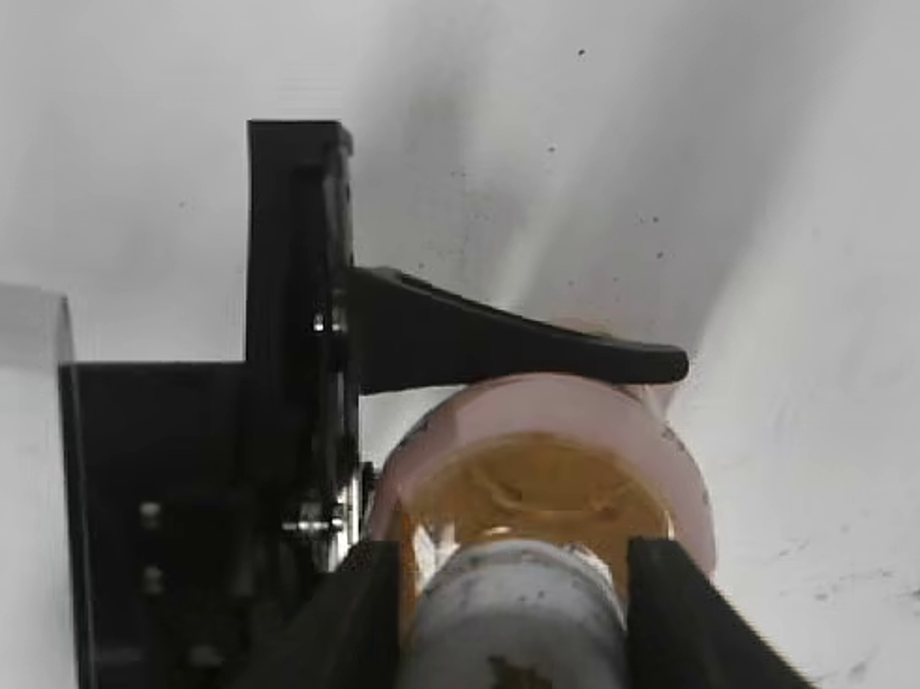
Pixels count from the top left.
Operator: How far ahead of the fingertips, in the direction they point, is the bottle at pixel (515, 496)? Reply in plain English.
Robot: Approximately 3.0 cm.
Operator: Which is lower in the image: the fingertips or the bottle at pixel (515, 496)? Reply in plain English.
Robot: In the image, the fingertips appear lower than the bottle at pixel (515, 496).
